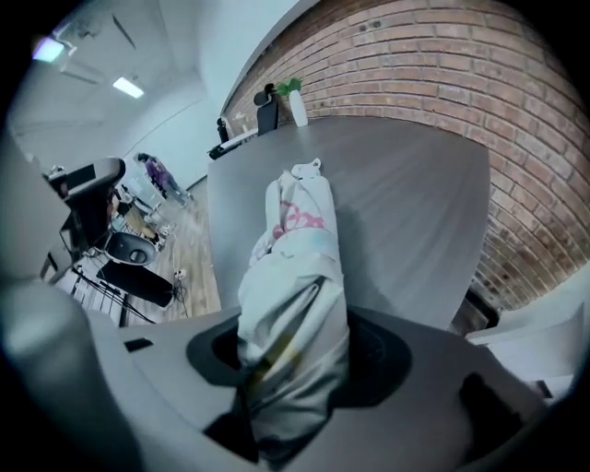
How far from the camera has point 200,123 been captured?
278.6 centimetres

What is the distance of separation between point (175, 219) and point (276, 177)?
135.47 inches

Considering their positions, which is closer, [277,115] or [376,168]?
[376,168]

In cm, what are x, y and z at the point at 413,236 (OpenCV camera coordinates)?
(12.6, 0.1, 12.7)

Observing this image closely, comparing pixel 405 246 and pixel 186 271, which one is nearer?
pixel 405 246

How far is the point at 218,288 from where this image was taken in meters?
0.15

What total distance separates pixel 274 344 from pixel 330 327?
3.0 cm

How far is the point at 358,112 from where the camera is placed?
55.9 centimetres

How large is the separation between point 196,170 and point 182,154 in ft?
2.08

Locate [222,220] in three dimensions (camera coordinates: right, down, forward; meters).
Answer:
(-0.146, -0.029, 0.251)

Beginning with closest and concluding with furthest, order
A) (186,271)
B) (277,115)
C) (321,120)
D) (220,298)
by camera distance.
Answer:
(220,298), (321,120), (277,115), (186,271)

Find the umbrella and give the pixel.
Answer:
[300,267]

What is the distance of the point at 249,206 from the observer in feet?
0.82

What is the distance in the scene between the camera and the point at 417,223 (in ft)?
0.44

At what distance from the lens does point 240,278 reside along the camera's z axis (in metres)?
0.15

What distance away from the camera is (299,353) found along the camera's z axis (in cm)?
5.7

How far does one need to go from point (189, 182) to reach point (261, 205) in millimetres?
5012

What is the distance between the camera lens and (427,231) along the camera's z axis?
124 millimetres
